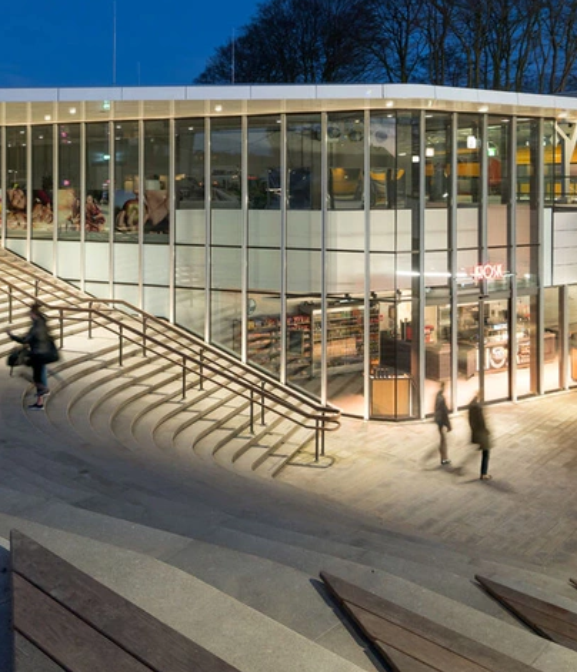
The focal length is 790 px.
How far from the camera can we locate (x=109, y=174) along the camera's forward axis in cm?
1899

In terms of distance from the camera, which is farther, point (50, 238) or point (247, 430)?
point (50, 238)

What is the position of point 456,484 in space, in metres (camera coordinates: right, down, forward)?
(2.73, 2.41, 13.34)

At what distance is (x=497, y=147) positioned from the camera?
18303 millimetres

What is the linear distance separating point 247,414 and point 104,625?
40.1ft

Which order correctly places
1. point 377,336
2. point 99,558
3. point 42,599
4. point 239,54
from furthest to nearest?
point 239,54 → point 377,336 → point 99,558 → point 42,599

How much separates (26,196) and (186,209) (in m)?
4.87

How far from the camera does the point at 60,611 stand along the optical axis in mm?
3072

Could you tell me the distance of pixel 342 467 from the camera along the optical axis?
13.9 meters

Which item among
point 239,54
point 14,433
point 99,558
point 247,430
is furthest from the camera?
point 239,54

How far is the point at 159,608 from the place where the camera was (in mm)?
3557

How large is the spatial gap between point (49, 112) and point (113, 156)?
2.02 meters

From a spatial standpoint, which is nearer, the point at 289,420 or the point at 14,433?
the point at 14,433

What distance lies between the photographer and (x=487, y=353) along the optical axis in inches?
741

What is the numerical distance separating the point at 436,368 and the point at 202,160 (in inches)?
281

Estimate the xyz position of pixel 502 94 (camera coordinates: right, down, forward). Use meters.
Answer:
(4.39, -4.97, 16.18)

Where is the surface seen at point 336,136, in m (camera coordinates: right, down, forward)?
(1.03, -4.28, 16.67)

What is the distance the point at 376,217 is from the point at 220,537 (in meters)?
11.7

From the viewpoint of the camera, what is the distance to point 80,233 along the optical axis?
1962 centimetres

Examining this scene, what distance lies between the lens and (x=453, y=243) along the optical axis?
1755 cm

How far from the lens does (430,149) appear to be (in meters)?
17.0

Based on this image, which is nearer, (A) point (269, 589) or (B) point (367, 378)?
(A) point (269, 589)

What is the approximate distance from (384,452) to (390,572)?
9600 millimetres
